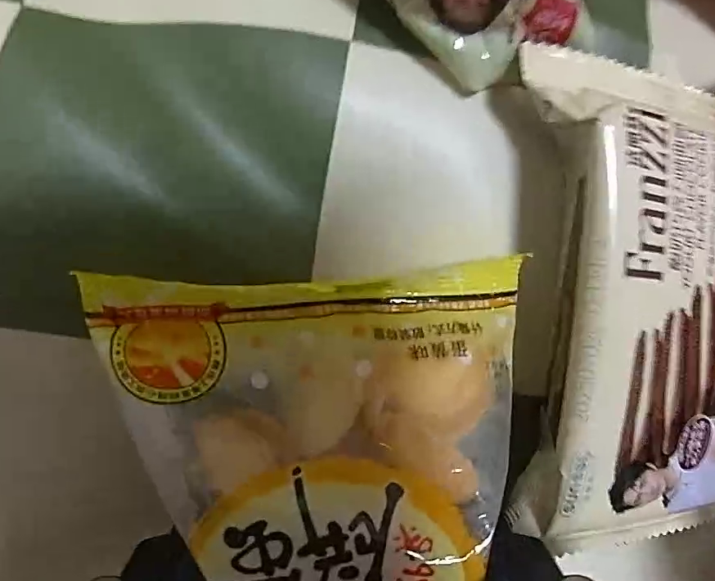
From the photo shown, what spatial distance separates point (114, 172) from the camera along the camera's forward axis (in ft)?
0.305

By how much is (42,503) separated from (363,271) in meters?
0.090

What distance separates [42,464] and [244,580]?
55 millimetres

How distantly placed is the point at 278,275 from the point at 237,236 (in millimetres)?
11

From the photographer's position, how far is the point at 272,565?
0.253 feet

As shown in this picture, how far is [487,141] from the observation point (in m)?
0.101

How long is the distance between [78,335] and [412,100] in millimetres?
84

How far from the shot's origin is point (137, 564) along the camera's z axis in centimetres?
7.5

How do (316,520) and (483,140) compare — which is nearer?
(316,520)

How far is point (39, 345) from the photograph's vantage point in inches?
3.63

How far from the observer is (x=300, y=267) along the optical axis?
9.7 centimetres

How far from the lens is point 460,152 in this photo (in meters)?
0.101

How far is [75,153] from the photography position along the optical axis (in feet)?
0.299

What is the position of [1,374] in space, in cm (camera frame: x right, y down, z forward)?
(-7.9, 1.6, 9.1)

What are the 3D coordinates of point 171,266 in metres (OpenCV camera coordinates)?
(-0.036, -0.005, 0.094)

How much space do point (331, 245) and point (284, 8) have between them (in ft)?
0.178

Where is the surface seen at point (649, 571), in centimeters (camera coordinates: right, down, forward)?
(8.6, 7.7, 11.0)

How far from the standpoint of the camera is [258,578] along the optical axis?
77 millimetres

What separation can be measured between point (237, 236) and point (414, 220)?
0.114 ft

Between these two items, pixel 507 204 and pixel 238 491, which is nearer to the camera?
pixel 238 491
